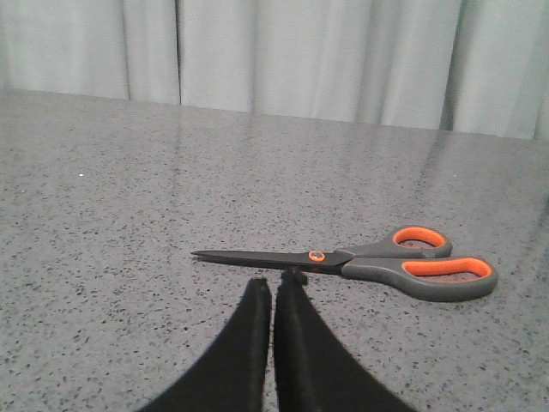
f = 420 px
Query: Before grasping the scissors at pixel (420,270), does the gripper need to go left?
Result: no
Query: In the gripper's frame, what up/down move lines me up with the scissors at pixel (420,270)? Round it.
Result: 0.08 m down
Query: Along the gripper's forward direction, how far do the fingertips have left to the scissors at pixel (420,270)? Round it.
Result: ~0.15 m
